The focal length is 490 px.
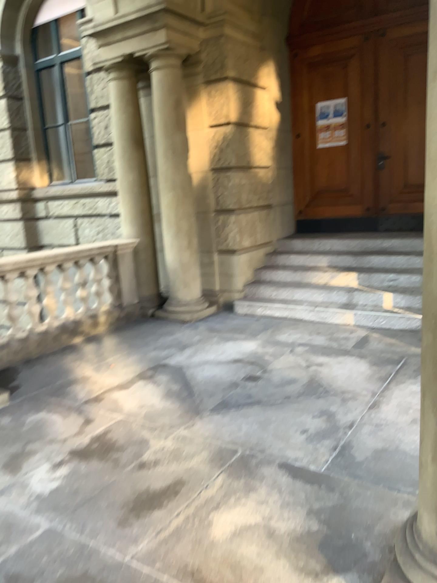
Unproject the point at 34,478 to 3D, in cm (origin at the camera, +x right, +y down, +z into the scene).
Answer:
(-102, 108, 272)

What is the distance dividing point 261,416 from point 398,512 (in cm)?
117

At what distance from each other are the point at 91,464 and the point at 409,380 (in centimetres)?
235

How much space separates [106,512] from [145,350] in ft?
8.08

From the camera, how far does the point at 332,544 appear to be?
81.2 inches

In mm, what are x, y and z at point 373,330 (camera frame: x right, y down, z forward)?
(1572, 455, 4914)

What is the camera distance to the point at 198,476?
2623 mm

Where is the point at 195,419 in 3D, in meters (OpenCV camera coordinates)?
(-0.15, 0.90, 3.28)

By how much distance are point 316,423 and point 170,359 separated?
175 cm

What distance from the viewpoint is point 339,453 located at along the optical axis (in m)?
2.75

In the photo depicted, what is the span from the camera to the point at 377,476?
250 centimetres

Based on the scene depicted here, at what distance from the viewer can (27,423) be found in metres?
3.38

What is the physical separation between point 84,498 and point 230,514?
2.52ft

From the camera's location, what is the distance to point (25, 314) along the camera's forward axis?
197 inches

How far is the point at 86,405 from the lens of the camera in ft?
11.8

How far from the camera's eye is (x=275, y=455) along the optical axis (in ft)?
9.10

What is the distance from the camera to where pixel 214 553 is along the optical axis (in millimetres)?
2057
